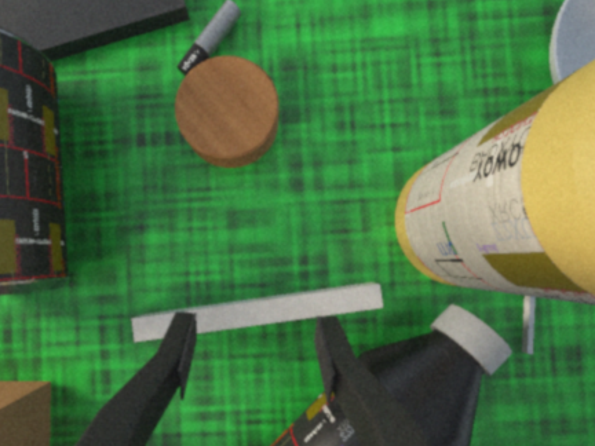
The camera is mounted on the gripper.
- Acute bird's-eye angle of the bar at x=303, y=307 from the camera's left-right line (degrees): 8°
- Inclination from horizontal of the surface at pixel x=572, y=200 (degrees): 89°
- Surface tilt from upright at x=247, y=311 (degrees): 89°
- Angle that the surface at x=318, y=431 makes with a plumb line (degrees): 29°
